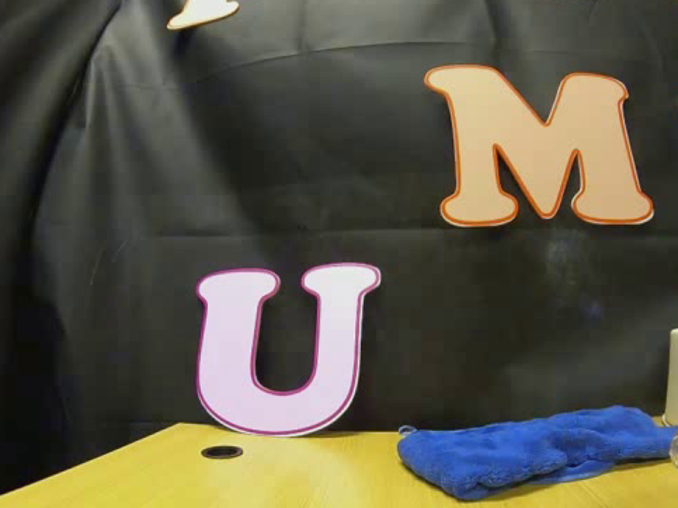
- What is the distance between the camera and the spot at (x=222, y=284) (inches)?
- Estimated at 30.9 inches.
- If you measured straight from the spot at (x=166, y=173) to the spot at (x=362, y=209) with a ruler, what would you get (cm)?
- Straight line: 40.4 centimeters.
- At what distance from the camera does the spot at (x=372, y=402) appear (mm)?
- Its depth is about 721 millimeters.
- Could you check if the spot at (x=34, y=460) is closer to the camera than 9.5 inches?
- no
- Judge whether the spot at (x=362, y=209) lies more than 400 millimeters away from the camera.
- yes
